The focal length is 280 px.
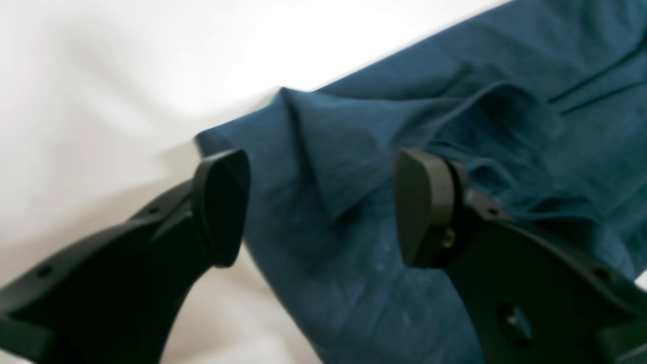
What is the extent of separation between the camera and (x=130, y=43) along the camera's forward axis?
0.516 feet

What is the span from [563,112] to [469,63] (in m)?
0.06

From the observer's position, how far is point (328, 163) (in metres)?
0.15

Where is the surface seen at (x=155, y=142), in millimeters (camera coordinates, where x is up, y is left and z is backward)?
(25, 102, -161)

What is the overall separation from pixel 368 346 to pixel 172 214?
129mm

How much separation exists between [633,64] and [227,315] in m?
0.27

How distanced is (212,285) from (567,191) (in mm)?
208

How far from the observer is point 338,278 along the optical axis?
6.09 inches

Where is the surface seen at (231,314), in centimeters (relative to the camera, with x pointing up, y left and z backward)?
(-7.9, 6.0, -16.7)

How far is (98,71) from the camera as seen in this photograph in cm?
15.9

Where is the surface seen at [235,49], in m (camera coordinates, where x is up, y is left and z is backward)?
(0.077, 0.053, -0.155)

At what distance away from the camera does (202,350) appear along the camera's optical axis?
172 mm

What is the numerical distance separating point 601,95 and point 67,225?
32.5cm

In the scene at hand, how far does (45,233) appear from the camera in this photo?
170mm

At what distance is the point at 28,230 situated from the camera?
17.0cm

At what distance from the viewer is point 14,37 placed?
160 mm

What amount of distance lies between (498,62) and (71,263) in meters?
0.19

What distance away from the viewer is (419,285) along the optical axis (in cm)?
15.2
